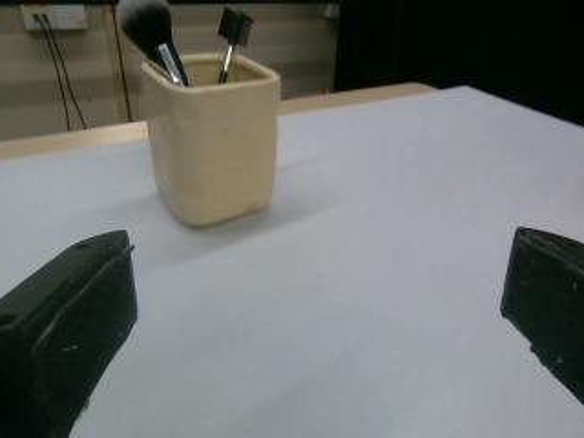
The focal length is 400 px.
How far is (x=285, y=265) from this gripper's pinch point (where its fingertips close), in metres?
0.166

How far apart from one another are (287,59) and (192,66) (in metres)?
1.554

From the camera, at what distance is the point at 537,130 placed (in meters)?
0.538

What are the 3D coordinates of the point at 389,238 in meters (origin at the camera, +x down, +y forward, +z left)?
(0.015, 0.315, -0.077)

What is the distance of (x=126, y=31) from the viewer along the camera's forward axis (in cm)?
26.4

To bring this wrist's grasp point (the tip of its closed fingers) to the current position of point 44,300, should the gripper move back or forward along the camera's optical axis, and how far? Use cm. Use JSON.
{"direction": "back", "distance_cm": 5.2}

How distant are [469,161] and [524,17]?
873 millimetres

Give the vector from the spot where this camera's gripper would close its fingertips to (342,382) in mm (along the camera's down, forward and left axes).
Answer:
(78, 93, -20)

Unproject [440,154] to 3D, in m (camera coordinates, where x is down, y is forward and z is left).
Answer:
(-0.073, 0.451, -0.167)

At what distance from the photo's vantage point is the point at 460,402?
204mm

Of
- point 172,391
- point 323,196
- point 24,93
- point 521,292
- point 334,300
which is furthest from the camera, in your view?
point 24,93

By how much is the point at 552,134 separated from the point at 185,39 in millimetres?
1294

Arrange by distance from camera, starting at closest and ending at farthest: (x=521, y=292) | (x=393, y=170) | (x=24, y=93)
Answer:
(x=521, y=292)
(x=393, y=170)
(x=24, y=93)

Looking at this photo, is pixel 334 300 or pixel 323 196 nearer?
pixel 334 300

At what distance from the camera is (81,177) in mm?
348

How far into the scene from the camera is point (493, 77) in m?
1.171

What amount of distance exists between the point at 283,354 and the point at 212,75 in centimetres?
22.3

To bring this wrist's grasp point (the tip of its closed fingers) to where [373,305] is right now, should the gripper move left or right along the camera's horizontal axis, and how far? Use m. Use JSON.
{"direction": "right", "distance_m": 0.045}

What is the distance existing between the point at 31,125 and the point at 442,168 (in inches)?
52.69

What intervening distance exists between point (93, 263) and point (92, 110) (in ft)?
4.902

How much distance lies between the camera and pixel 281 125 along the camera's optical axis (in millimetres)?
484

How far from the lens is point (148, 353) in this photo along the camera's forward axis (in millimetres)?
211

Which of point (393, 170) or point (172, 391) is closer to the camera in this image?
point (172, 391)

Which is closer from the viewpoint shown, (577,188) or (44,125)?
(577,188)

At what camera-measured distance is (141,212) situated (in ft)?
1.029

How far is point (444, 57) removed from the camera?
1.309m

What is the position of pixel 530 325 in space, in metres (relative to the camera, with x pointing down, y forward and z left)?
(0.023, 0.086, -0.051)
